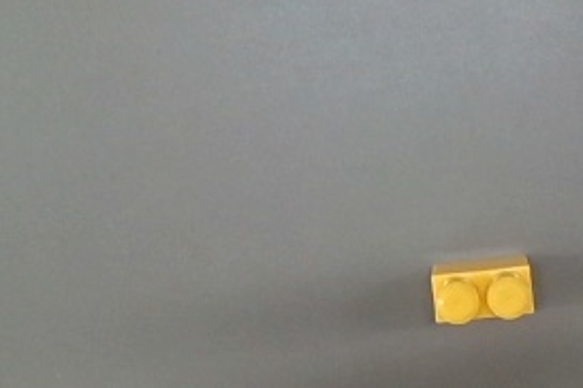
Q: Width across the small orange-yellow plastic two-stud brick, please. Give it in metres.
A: 0.036 metres
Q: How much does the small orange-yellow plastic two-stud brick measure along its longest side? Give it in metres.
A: 0.059 metres
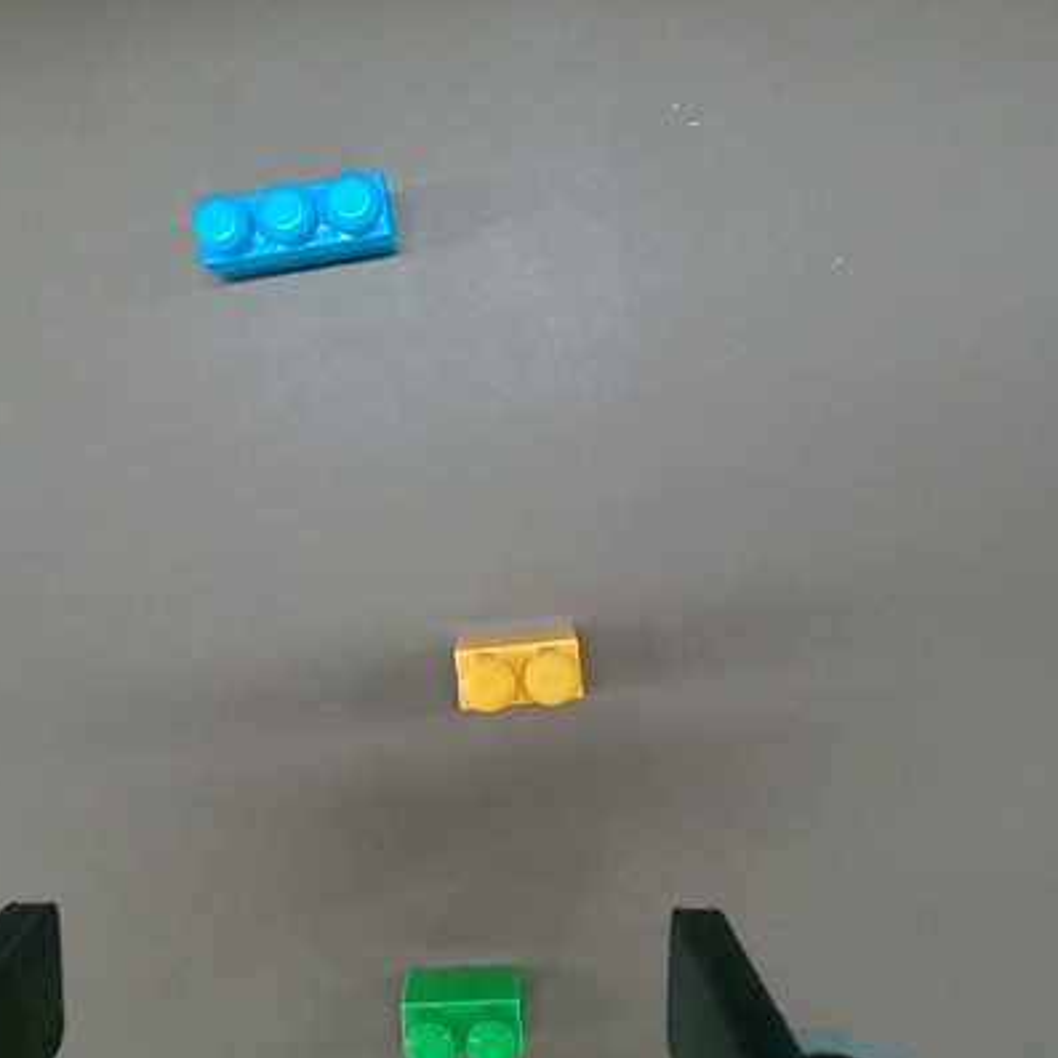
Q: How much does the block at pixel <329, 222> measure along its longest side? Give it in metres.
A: 0.092 metres
